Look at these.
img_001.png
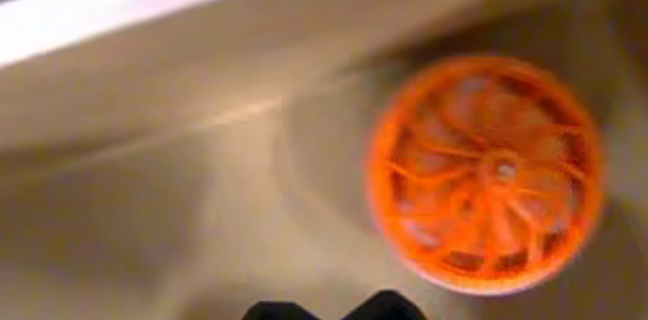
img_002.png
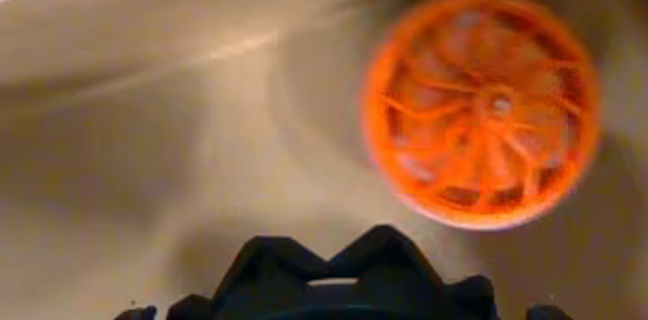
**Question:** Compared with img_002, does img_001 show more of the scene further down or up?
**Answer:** Up

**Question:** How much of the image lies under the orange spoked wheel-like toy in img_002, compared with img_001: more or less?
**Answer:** More

